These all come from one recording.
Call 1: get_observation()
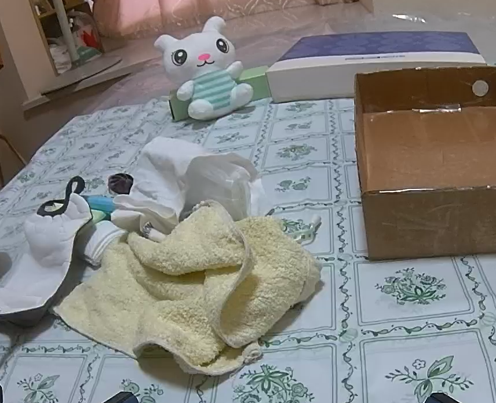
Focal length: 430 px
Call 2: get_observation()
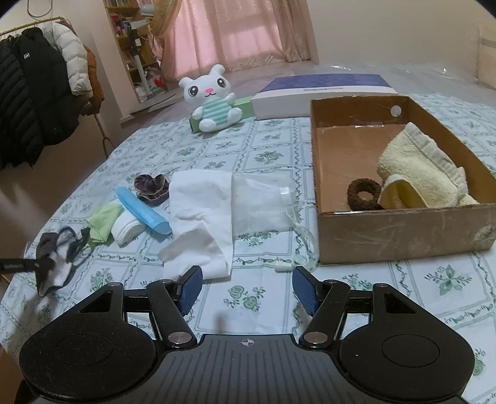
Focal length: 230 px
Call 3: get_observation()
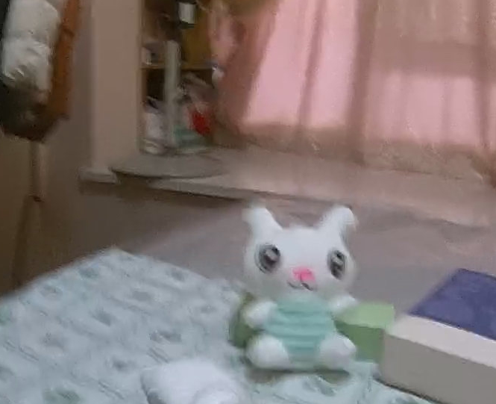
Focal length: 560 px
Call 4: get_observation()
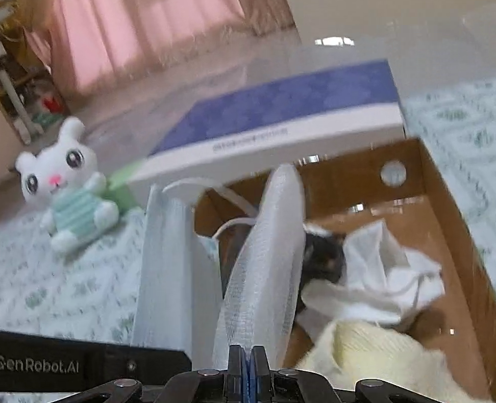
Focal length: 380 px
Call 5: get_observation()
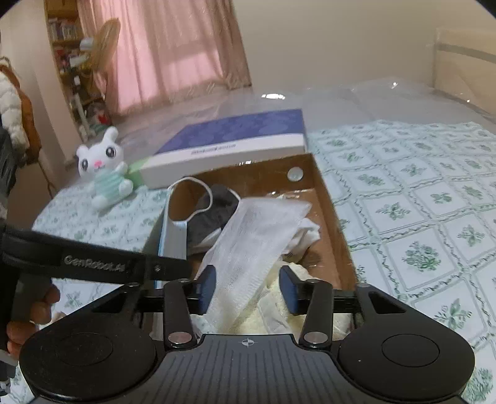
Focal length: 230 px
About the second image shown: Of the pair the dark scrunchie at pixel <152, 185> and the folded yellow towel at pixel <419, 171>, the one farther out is the dark scrunchie.
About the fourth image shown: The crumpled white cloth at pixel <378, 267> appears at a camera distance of 0.22 m.
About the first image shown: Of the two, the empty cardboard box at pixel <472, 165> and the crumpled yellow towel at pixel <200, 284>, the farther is the empty cardboard box.
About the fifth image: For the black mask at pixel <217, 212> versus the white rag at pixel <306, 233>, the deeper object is the black mask.
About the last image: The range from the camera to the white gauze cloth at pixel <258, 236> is 0.21 m.
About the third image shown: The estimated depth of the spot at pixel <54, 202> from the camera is 1.76 m.
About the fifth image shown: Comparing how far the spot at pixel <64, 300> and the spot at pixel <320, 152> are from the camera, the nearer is the spot at pixel <64, 300>.
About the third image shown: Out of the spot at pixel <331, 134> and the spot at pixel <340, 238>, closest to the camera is the spot at pixel <340, 238>.
